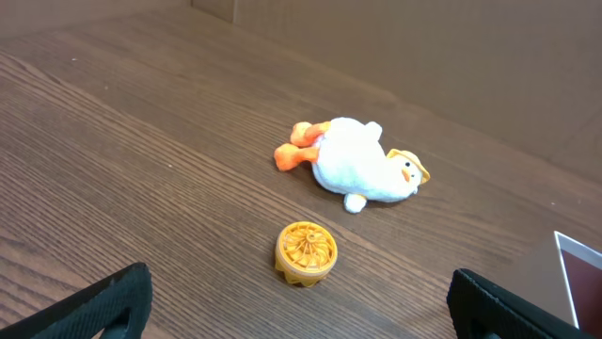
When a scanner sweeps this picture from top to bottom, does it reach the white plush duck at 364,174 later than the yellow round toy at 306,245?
no
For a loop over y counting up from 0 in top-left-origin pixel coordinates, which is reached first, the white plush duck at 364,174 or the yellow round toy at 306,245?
the white plush duck
